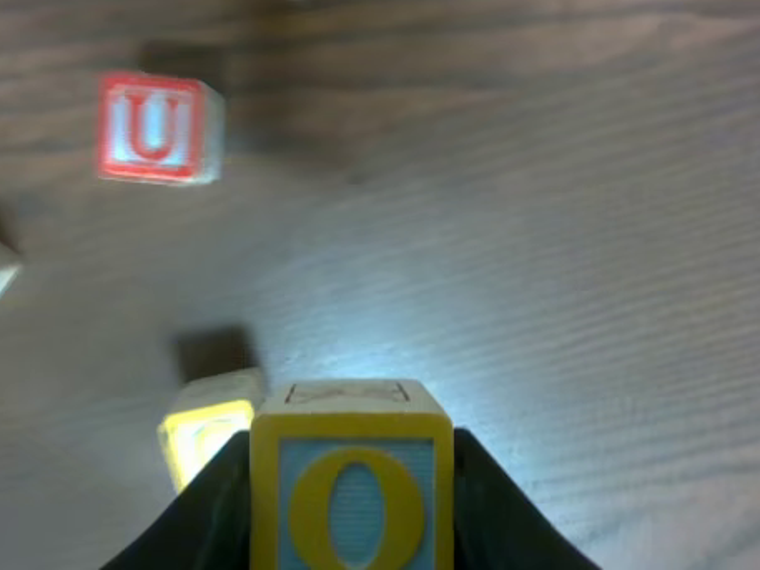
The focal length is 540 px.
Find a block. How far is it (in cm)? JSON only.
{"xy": [350, 437], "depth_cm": 7.7}
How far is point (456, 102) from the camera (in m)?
0.192
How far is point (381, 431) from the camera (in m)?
0.077
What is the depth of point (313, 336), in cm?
20.6
